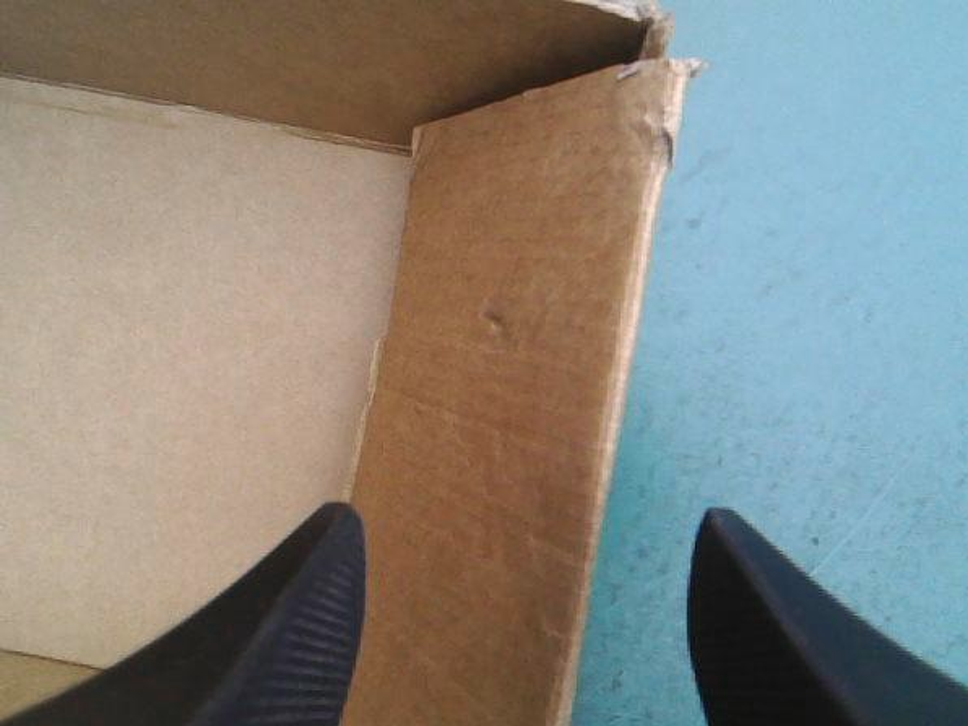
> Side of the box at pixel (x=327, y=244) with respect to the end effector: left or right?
I'd say left.
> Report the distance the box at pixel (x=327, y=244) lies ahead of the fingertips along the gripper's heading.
Approximately 14.7 cm.
